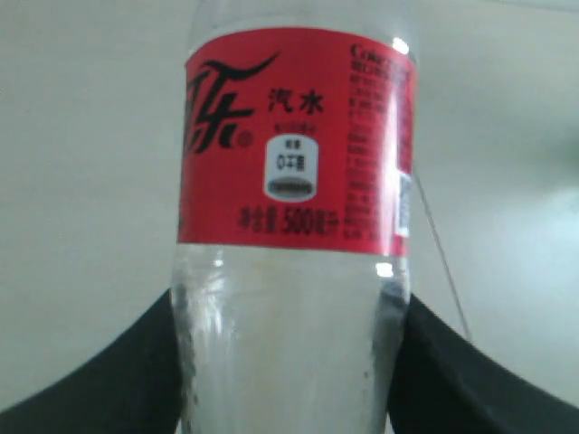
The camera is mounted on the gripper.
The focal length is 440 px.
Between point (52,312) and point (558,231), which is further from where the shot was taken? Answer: point (558,231)
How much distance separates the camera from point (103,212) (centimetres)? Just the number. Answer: 35.9
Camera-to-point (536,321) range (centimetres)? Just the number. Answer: 48.4
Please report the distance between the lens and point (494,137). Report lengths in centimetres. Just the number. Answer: 54.7
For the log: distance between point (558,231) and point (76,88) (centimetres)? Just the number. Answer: 54.4
